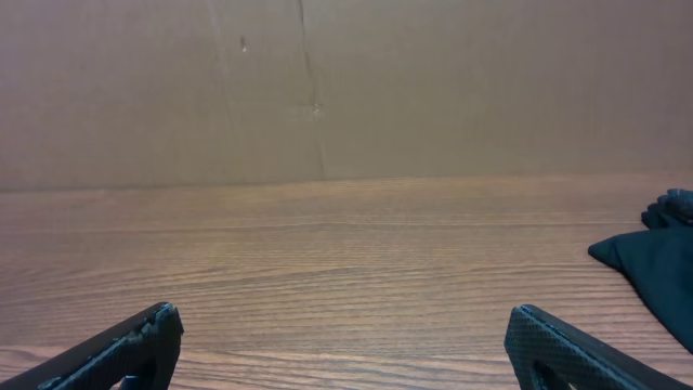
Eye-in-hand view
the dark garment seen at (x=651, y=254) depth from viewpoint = 0.353 m
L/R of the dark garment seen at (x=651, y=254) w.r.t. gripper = Right
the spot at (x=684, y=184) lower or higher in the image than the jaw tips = Higher
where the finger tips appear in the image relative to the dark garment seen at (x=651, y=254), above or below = Below
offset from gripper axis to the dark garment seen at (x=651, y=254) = Right: 0.311 m / down: 0.132 m
